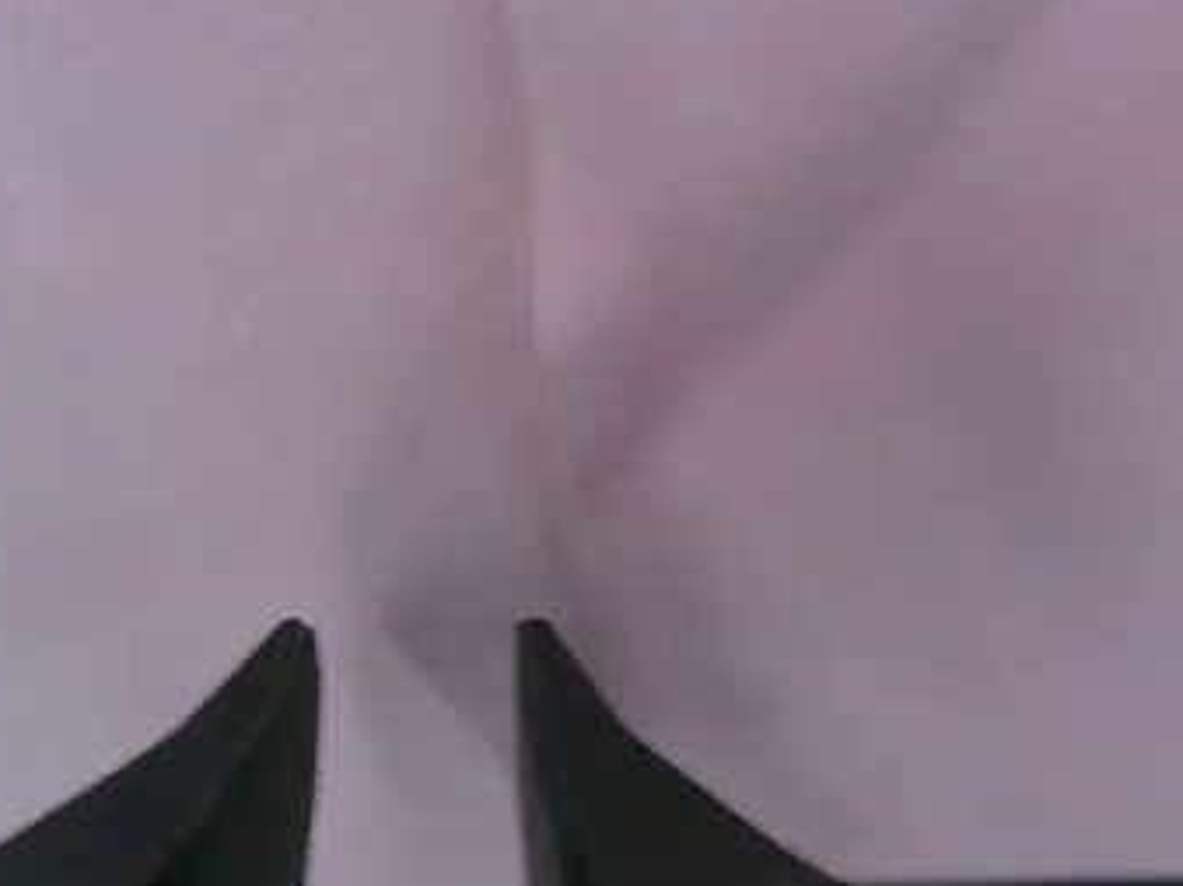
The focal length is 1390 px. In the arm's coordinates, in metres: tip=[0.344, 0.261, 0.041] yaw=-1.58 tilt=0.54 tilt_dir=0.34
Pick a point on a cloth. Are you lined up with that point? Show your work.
Cloth: at (831, 162)
Going straight down, the gripper lands at: (446, 584)
Gap right in the image ≈ 0.040 m
Gap up in the image ≈ 0.051 m
Image right, in the arm's axes = (cos(yaw), sin(yaw)) = (cos(-1.58), sin(-1.58)) = (-0.009, -1.000)
Image up, in the arm's axes = (-sin(yaw), cos(yaw)) = (1.000, -0.009)
Move = gap right * image right + gap up * image up = 0.040 * (-0.009, -1.000) + 0.051 * (1.000, -0.009) = (0.051, -0.040) m
New position = tip + move = (0.344, 0.261) + (0.051, -0.040) = (0.395, 0.221) m
Length of the move = sqrt(0.051^2 + (-0.040)^2) = 0.065 m
Lined up (within 0.02 m)? 0.065 >= 0.02, so no
